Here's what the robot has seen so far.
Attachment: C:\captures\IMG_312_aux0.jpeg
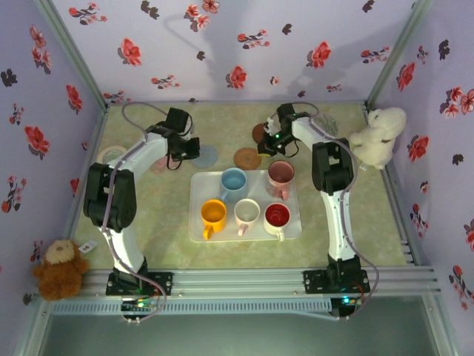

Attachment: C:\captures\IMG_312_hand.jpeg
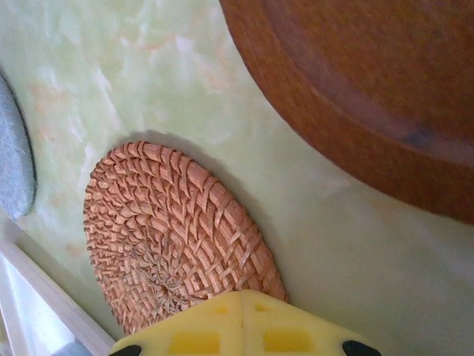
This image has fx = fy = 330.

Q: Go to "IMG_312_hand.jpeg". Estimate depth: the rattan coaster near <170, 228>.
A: 4.3 inches
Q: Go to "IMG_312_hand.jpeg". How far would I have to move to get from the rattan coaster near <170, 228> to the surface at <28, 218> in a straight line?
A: 6.4 inches
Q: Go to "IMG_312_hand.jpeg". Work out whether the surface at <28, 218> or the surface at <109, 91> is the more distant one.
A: the surface at <28, 218>
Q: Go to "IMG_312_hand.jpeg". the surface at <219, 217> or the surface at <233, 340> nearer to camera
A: the surface at <233, 340>
